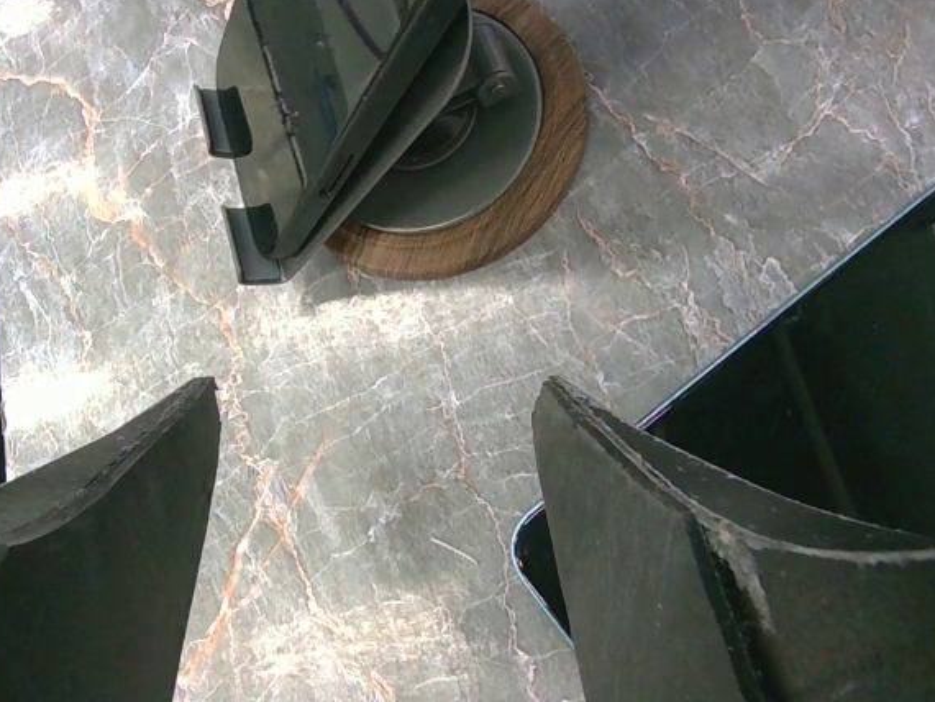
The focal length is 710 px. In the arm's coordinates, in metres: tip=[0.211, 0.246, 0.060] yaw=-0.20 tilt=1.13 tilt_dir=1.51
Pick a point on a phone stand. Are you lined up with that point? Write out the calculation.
Phone stand: at (456, 184)
Where the gripper would land if lowered vertically: (432, 409)
Gap right in the picture ~ 0.011 m
Gap up in the picture ~ 0.061 m
Picture right, in the arm's axes = (cos(yaw), sin(yaw)) = (cos(-0.20), sin(-0.20)) = (0.980, -0.199)
Picture up, in the arm's axes = (-sin(yaw), cos(yaw)) = (0.199, 0.980)
Move = gap right * picture right + gap up * picture up = 0.011 * (0.980, -0.199) + 0.061 * (0.199, 0.980) = (0.023, 0.058) m
Target = tip + move = (0.211, 0.246) + (0.023, 0.058) = (0.234, 0.304) m
Distance to move = sqrt(0.023**2 + 0.058**2) = 0.062 m
Lined up (within 0.02 m)? 0.062 >= 0.02, so no
